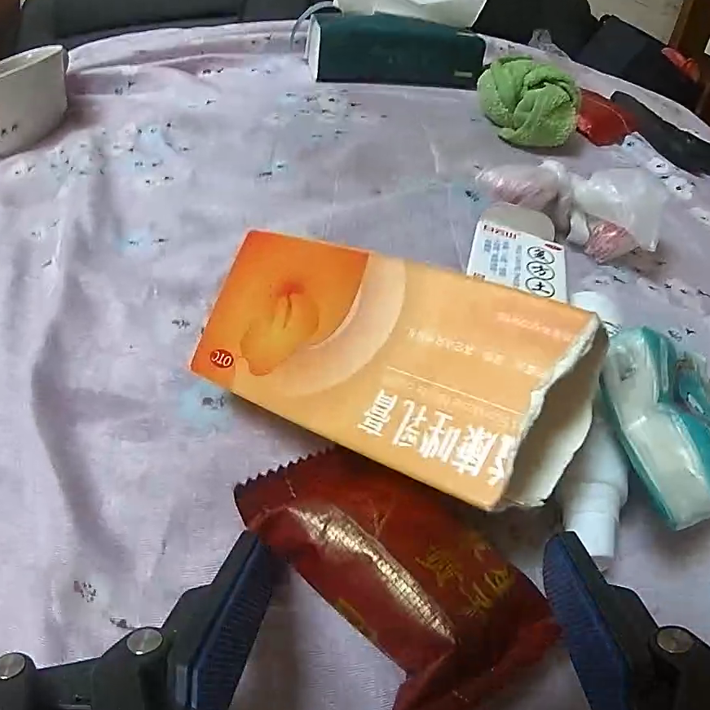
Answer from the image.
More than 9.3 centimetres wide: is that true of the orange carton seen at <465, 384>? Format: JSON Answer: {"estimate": false}
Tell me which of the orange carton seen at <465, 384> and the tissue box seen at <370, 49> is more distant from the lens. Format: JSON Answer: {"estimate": "tissue box"}
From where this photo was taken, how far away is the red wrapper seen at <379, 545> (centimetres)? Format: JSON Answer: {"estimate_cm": 10.0}
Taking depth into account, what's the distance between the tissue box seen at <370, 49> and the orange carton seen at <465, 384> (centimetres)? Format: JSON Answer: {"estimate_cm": 37.3}
